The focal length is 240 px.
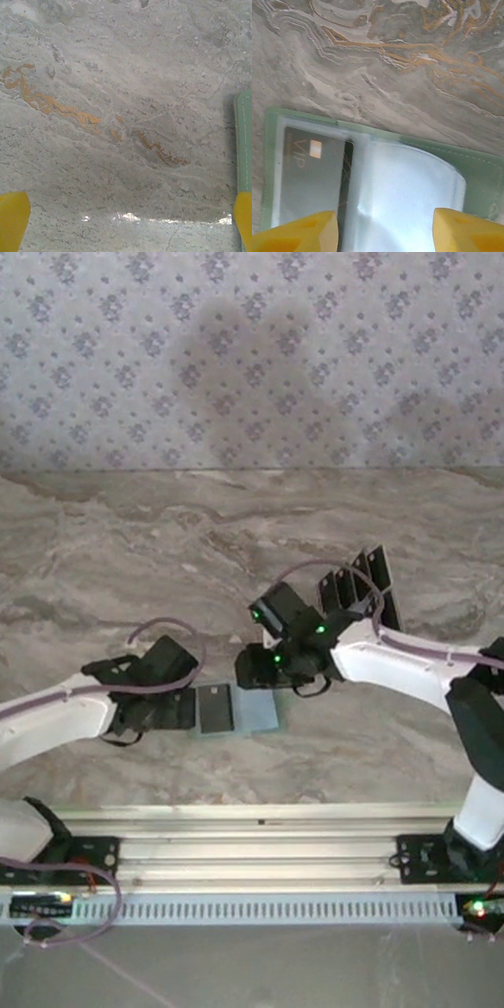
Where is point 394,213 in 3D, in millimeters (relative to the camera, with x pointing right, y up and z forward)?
(10, -54, 149)

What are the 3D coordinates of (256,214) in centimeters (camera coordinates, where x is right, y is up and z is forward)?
(-10.0, -7.3, 20.0)

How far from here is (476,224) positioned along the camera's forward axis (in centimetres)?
7.5

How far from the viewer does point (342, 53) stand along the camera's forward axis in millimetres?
154

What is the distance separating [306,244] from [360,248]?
0.108 m

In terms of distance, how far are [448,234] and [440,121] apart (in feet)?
0.234

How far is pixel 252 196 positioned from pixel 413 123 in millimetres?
149

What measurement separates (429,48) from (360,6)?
0.166 feet

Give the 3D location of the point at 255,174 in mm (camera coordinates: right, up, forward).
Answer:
(-98, -39, 196)

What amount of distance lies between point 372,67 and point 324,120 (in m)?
0.047

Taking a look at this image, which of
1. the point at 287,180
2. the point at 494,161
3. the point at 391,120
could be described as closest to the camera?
the point at 494,161

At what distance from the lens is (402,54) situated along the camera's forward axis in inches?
5.45

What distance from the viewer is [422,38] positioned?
0.133 m

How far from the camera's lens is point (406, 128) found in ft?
0.465

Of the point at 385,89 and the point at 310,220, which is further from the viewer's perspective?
the point at 385,89

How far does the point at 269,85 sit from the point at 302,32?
4.7cm

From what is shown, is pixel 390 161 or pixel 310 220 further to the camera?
pixel 390 161

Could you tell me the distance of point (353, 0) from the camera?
0.147 metres

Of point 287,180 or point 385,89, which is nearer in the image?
point 385,89

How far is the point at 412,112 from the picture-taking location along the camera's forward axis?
0.457 ft

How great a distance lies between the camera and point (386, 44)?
0.464 ft

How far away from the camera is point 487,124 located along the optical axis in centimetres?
12.4

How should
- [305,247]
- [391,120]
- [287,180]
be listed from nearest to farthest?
[305,247]
[391,120]
[287,180]
